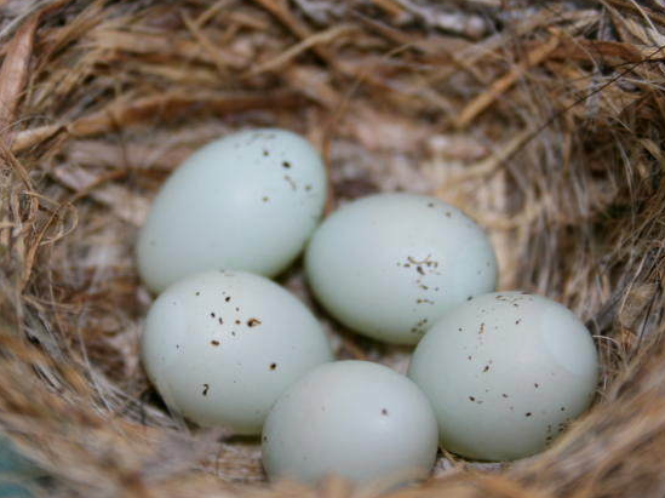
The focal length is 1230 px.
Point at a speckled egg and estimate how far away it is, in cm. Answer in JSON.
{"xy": [228, 348], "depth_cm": 11.3}
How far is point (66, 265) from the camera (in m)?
0.126
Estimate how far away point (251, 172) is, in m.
0.126
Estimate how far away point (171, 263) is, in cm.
12.6
